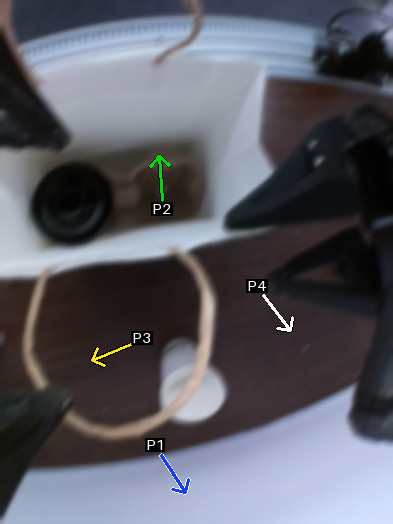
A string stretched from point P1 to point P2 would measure 0.616 metres.
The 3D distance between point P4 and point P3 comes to 0.367 metres.
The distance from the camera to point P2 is 0.382 metres.
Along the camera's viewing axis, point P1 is 0.429 metres out.
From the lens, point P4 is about 0.504 metres away.
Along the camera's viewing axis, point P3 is 0.431 metres out.
